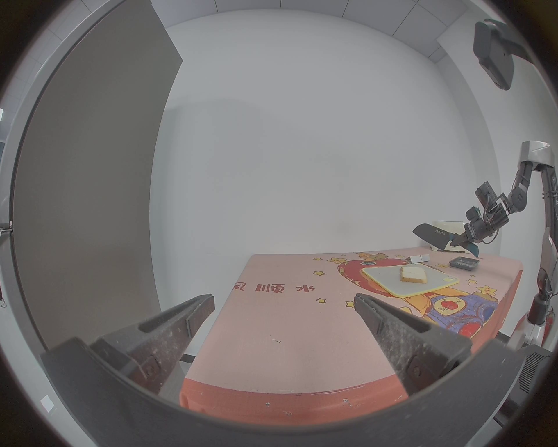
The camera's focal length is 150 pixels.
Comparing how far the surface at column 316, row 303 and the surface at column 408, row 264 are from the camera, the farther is the surface at column 408, row 264.
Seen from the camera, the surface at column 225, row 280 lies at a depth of 65.8 cm.
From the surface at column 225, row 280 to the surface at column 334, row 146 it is 82.9 cm.
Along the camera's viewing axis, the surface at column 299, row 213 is 67.2 cm out.
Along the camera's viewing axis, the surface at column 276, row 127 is 65.5 cm out.
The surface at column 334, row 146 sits 67.1 cm from the camera.
